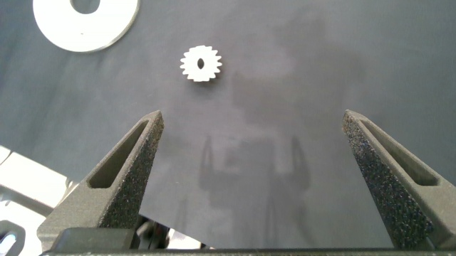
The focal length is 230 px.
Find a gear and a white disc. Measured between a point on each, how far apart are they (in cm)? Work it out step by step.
Gear: pixel (201, 52), depth ~ 26.5 cm
White disc: pixel (80, 32), depth ~ 29.9 cm
Offset in the image plane ~ 16.8 cm
Depth offset = 29.9 - 26.5 = 3.4 cm
Straight-line distance = sqrt(offset in the image plane**2 + depth offset**2) = sqrt(16.8**2 + 3.4**2) = 17.1 cm
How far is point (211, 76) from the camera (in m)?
0.26
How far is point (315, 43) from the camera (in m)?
0.28
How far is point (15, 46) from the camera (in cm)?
31.5
